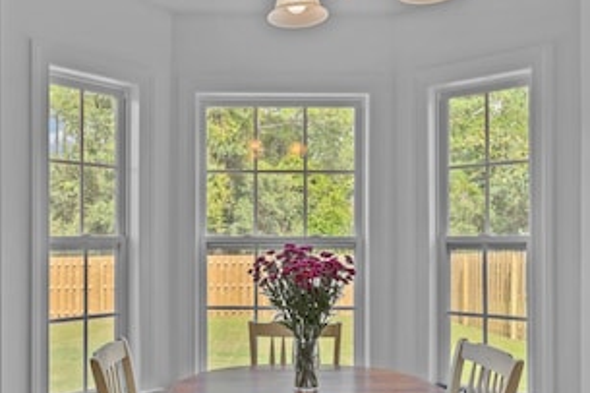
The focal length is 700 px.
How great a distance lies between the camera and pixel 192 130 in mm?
3637

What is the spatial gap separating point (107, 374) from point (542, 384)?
194cm

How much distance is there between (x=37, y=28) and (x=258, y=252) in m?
1.54

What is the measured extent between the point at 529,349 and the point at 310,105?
64.1 inches

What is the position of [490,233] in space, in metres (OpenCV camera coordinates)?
(0.94, 0.18, 3.44)

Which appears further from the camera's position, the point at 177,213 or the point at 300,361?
the point at 177,213

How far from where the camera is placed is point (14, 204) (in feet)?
9.53

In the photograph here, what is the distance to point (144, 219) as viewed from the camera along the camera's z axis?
11.4 ft

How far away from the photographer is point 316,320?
2.51 metres

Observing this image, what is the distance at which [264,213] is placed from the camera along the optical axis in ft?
12.2

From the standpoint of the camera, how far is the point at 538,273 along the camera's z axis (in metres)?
3.25

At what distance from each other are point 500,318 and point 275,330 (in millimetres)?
1073

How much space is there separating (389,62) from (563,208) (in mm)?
1159

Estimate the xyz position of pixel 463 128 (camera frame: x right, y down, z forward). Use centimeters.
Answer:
(83, -33, 356)

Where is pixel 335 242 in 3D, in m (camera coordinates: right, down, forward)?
(0.21, 0.25, 3.69)

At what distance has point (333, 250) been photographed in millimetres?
3688

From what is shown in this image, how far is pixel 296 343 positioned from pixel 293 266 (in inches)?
12.3

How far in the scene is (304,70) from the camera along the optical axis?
3.68 meters

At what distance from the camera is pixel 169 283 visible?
140 inches

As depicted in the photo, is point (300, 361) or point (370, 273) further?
point (370, 273)
